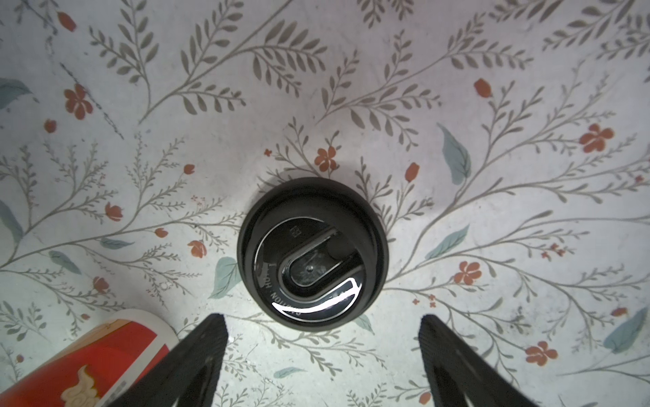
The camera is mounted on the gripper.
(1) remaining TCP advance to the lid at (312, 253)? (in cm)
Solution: The lid at (312, 253): 3.7 cm.
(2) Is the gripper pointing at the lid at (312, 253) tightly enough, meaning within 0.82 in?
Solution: Yes
